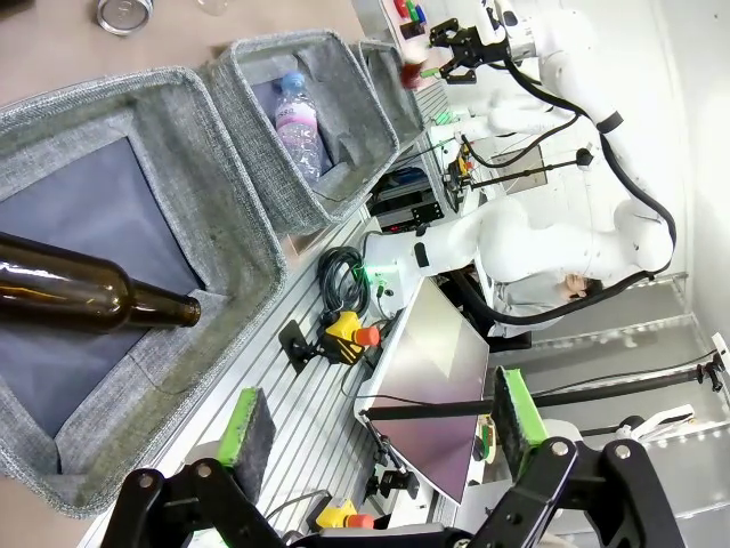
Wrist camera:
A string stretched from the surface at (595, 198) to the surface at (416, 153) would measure 2.02 metres.
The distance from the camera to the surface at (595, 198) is 3.02 metres.
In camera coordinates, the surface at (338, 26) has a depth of 0.79 metres.
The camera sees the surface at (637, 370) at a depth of 2.71 metres.
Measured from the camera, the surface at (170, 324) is 0.31 metres away.
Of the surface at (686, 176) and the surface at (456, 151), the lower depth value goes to the surface at (456, 151).
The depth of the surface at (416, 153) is 1.88 metres.
